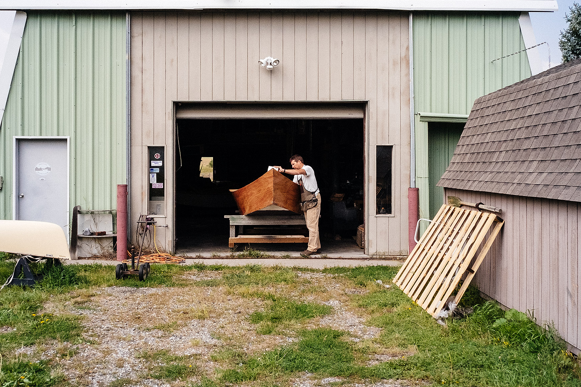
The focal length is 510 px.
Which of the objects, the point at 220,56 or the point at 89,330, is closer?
the point at 89,330

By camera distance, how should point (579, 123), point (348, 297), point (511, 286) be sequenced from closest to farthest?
point (579, 123) < point (511, 286) < point (348, 297)

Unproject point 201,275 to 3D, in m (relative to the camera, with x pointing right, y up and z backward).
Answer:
(-1.51, -1.39, -8.77)

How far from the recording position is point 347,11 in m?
10.2

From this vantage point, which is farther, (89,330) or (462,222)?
(462,222)

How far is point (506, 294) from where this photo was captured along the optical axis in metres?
6.16

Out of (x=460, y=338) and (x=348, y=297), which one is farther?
(x=348, y=297)

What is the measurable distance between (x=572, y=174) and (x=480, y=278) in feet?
8.59

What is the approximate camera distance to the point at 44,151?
33.3 ft

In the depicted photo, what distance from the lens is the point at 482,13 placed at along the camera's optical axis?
10405 millimetres

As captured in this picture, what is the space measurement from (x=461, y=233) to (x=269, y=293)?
2787 millimetres

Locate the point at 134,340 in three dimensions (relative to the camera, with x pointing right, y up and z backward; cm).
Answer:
(-166, -157, -549)

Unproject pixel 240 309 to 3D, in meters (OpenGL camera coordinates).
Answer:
(-0.66, -1.51, -6.72)

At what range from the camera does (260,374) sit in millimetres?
4606

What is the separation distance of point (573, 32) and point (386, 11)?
1117 centimetres

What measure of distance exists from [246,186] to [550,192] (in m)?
7.02

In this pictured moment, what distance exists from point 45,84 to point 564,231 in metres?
9.40

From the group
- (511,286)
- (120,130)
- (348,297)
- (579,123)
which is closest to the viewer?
(579,123)

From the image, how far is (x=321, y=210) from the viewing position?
15131 mm

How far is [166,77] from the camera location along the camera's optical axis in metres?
10.2

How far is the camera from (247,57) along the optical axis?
1023 centimetres

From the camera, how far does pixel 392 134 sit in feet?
34.3

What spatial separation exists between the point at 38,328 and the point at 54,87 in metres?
6.02
